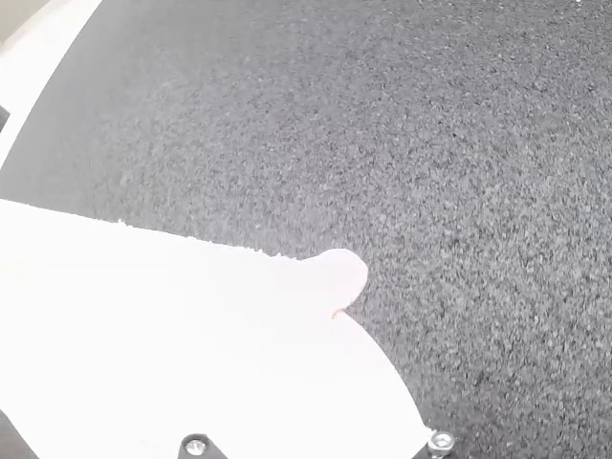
If I'm looking through this camera, how far away is the spot at (x=258, y=171)? Tell me briefly.
Approximately 30.6 cm.
In the actual world, the spot at (x=291, y=101) is how far from the spot at (x=382, y=325)? Tell me briefly.
Looks like 16.3 cm.
I want to know how far the spot at (x=211, y=168) is from the spot at (x=258, y=171). Answer in a sentence.
It's about 4.3 cm.
Who's closer to the camera, the spot at (x=382, y=325) or the spot at (x=275, y=171)? Tell me briefly.
The spot at (x=382, y=325), by the look of it.
Report the point-to-point distance between the spot at (x=275, y=171) and the spot at (x=398, y=38). Answer in a sentence.
I'd say 11.0 cm.
